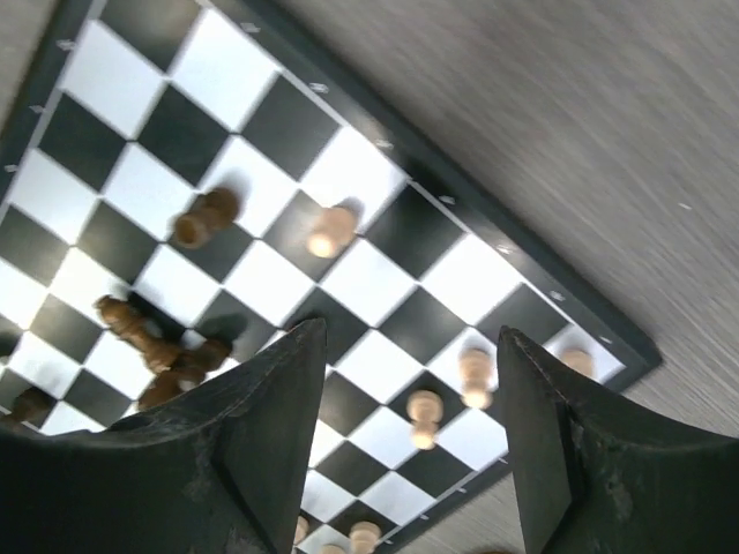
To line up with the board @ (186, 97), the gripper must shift left.
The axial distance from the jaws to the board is 95 mm.
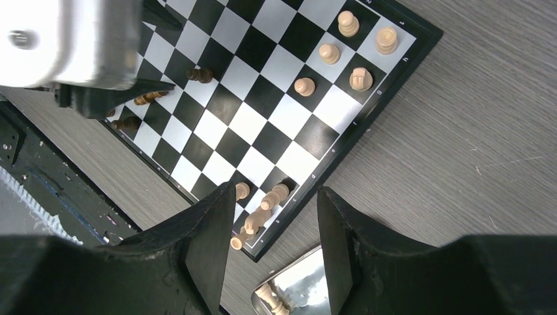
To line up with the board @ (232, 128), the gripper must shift left.
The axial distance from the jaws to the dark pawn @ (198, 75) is 152 mm.
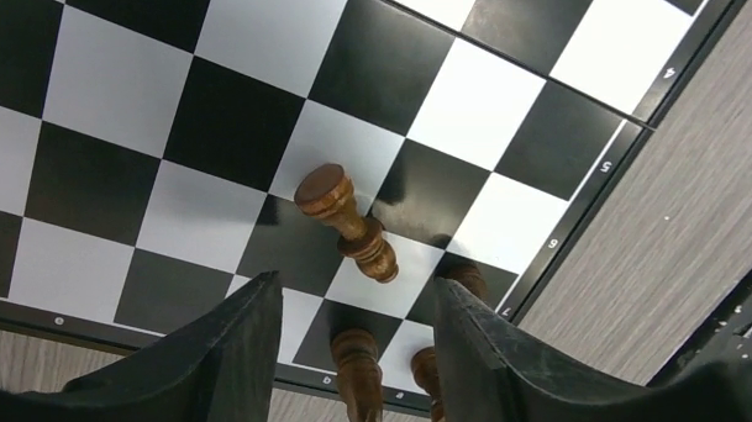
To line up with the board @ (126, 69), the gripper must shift left.
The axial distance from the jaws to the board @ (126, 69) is 37 mm.
